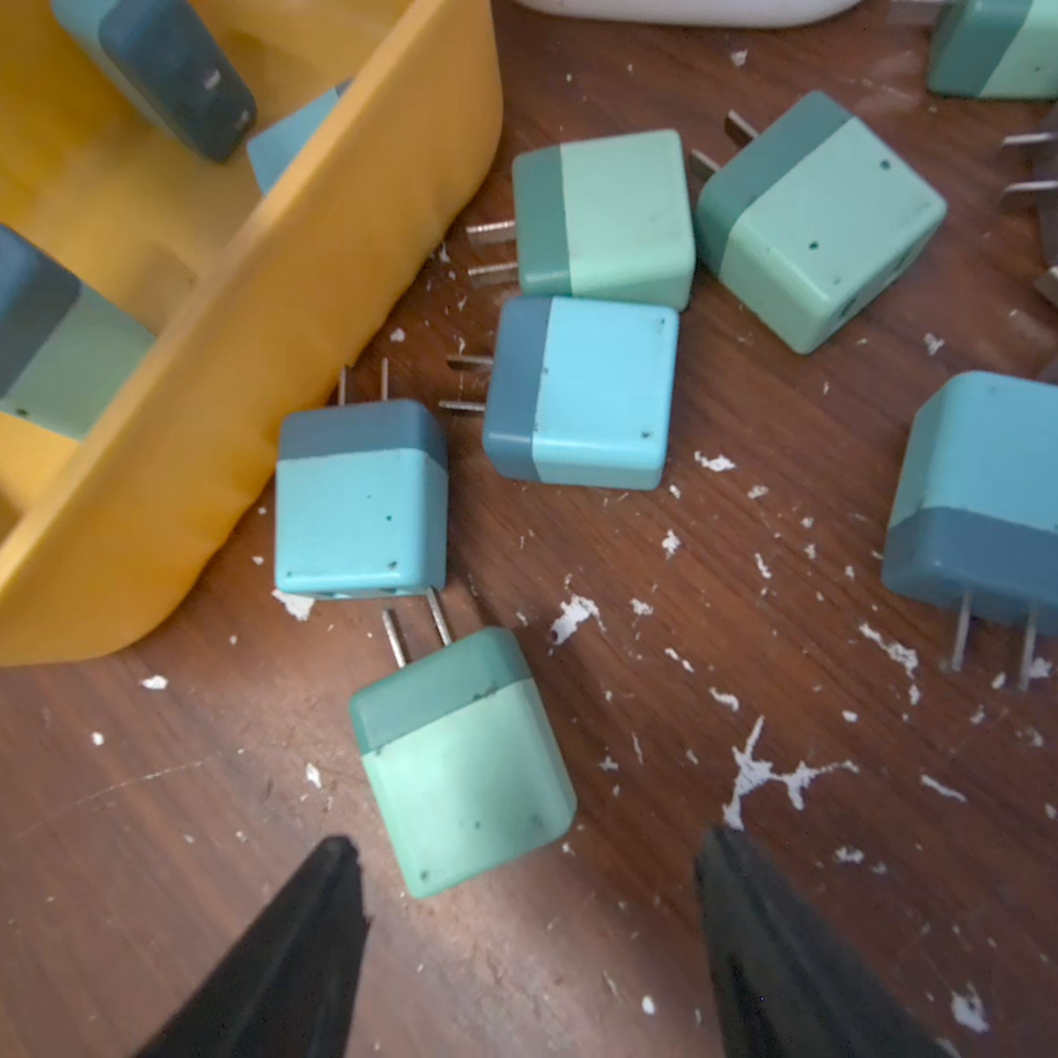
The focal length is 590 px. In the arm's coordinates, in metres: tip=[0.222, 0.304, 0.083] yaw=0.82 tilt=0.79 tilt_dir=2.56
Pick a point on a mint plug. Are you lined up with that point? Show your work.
Mint plug: at (465, 761)
Where the gripper would land if it went straight down: (542, 833)
Error right in the picture ≈ -0.017 m
Error up in the picture ≈ 0.014 m
Picture right, in the arm's axes = (cos(yaw), sin(yaw)) = (cos(0.82), sin(0.82)) = (0.682, 0.731)
Picture up, in the arm's axes = (-sin(yaw), cos(yaw)) = (-0.731, 0.682)
Move = error right × picture right + error up × picture up = -0.017 × (0.682, 0.731) + 0.014 × (-0.731, 0.682) = (-0.022, -0.003) m
Target = tip + move = (0.222, 0.304) + (-0.022, -0.003) = (0.200, 0.301) m
Distance to move = √((-0.022)² + (-0.003)²) = 0.022 m
Lined up (within 0.02 m)? 0.022 ≥ 0.02, so no
